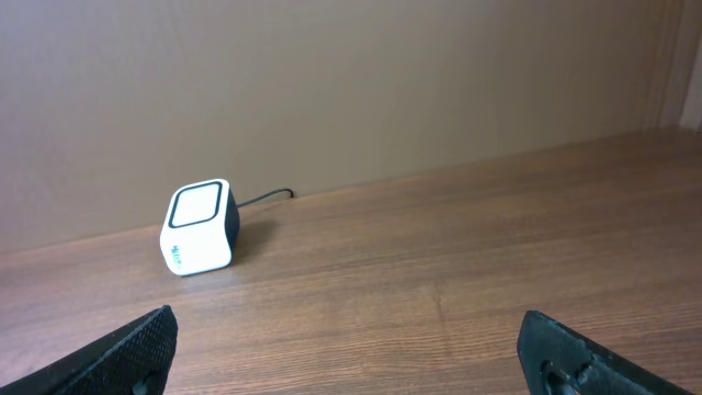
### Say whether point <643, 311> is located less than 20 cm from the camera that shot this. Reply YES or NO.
NO

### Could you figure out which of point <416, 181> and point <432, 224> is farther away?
point <416, 181>

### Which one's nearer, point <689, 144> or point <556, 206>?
point <556, 206>

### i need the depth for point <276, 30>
about 51.7 cm

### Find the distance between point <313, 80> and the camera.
about 54.9 cm

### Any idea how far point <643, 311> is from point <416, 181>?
about 35.0 cm

